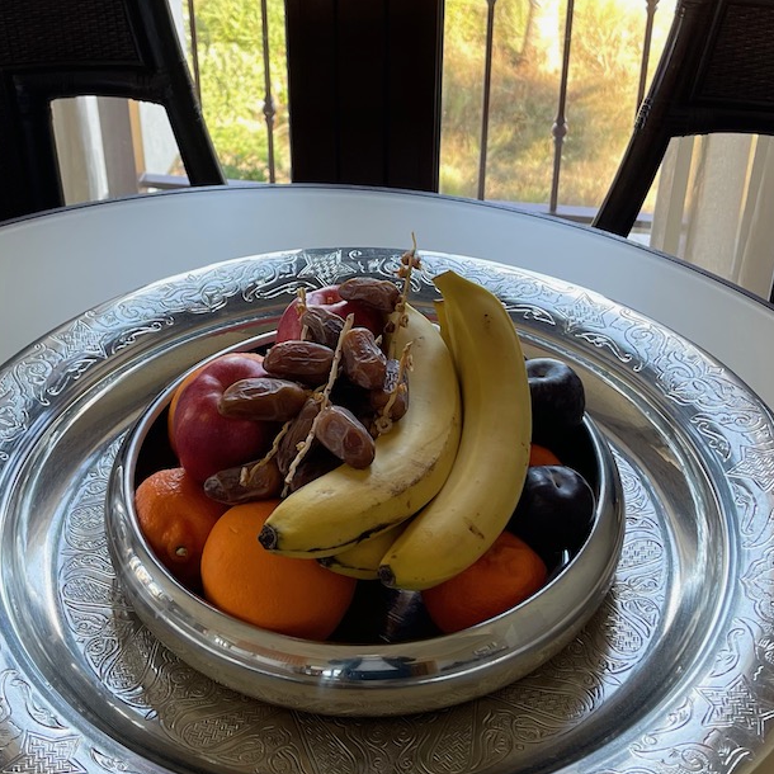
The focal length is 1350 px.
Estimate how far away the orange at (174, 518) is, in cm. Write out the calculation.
Edge pixels: (168, 468), (192, 584)
Real size ≈ 6.5 cm
Apparent size = √((192 - 168)² + (584 - 468)²) = 118 px
Distance = focal length · real size / apparent size = 1350 · 6.5 / 118 = 74.4 cm
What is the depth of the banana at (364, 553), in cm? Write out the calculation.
Edge pixels: (322, 564), (409, 522)
Real size ≈ 5.0 cm
Apparent size = √((409 - 322)² + (564 - 522)²) = 97 px
Distance = focal length · real size / apparent size = 1350 · 5.0 / 97 = 69.6 cm
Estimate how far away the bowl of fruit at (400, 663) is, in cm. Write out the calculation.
Edge pixels: (104, 527), (619, 560)
Real size ≈ 27.2 cm
Apparent size = √((619 - 104)² + (560 - 527)²) = 516 px
Distance = focal length · real size / apparent size = 1350 · 27.2 / 516 = 71.2 cm
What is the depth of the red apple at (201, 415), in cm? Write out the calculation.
Edge pixels: (216, 357), (216, 473)
Real size ≈ 6.4 cm
Apparent size = 473 - 357 = 116 px
Distance = focal length · real size / apparent size = 1350 · 6.4 / 116 = 74.5 cm
